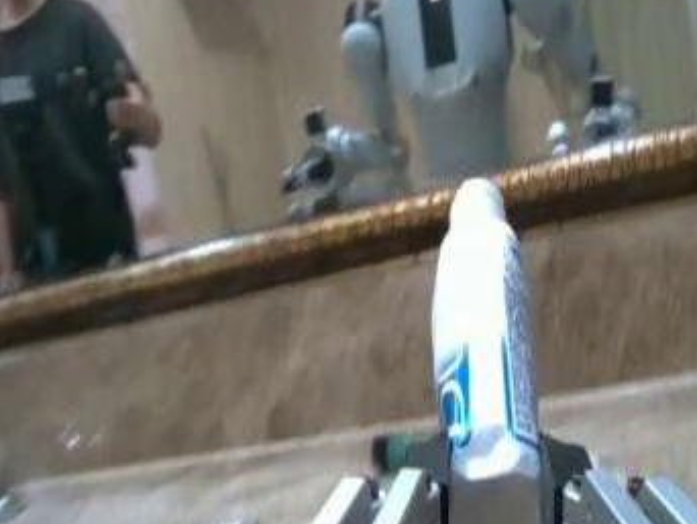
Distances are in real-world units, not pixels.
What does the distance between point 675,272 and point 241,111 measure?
2696 millimetres

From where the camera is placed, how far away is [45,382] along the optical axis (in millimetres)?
853

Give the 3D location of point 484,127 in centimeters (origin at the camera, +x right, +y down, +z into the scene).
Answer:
(30.9, -22.8, 146.5)

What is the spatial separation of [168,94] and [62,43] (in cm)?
75.4

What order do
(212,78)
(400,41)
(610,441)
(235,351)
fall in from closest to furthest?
(610,441)
(235,351)
(400,41)
(212,78)

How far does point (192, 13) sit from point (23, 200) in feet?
4.170

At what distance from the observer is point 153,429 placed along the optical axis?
2.645 feet

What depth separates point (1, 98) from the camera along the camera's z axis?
1758 mm

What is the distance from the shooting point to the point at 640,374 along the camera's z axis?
1.967 ft

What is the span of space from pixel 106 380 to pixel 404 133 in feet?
2.931

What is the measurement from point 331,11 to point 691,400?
2807 mm

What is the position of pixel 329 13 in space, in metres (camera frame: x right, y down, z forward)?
(-0.079, -0.895, 3.215)

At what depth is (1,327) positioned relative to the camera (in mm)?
856

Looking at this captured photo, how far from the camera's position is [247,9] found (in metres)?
3.244

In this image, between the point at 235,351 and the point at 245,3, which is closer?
the point at 235,351

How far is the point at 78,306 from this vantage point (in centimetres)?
81.1

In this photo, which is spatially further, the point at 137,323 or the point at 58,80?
the point at 58,80

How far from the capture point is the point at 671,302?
581 millimetres

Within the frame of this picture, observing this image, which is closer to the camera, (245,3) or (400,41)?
(400,41)

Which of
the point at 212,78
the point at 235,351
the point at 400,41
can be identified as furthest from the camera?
the point at 212,78

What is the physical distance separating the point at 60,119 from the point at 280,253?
1.320 metres

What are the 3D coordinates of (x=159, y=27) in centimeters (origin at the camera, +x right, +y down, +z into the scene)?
(-70.1, -67.2, 266.1)

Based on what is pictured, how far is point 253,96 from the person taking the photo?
3.211m
